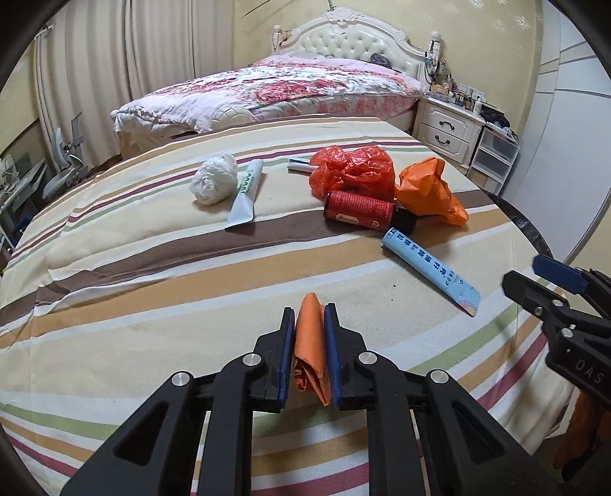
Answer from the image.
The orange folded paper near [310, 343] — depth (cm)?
~9.2 cm
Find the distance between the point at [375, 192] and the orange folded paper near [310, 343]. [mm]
~130 mm
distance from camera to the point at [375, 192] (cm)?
~17.5 cm
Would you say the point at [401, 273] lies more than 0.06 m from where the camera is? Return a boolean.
True
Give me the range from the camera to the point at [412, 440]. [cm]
~4.0 cm
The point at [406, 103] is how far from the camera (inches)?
~47.0 in
